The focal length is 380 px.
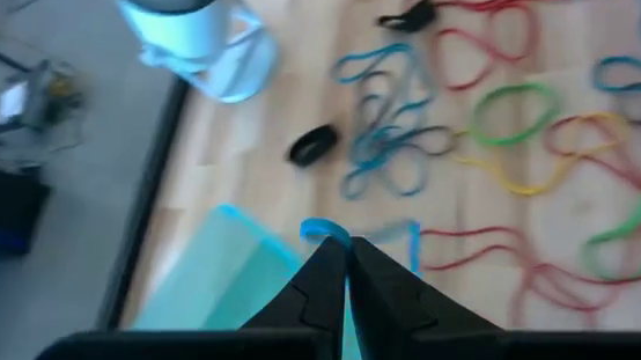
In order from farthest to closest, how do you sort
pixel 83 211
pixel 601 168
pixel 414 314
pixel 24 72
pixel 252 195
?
pixel 24 72, pixel 83 211, pixel 252 195, pixel 601 168, pixel 414 314

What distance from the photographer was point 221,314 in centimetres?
35.5

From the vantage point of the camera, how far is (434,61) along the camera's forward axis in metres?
0.348

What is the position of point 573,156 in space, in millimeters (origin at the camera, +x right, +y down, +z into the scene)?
(178, -16, 266)

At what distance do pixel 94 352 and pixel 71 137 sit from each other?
9.474 feet

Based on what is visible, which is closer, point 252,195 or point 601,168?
point 601,168

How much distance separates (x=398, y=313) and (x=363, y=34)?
0.383 metres

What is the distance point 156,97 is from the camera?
2116 millimetres

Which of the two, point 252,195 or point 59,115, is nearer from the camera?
point 252,195

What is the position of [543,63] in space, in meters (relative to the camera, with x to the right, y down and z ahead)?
(0.177, -0.093, 0.301)

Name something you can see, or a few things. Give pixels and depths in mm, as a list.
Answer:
- teal bin (211, 288): 359 mm

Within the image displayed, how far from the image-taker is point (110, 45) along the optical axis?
2.624 m

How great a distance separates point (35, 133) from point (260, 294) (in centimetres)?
312.7

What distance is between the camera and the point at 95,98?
8.026 ft

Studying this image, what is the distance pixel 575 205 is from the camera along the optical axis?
0.255 meters

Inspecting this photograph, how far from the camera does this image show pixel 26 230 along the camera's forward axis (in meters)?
2.154

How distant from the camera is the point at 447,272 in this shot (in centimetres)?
27.7

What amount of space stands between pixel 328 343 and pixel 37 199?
279.4cm
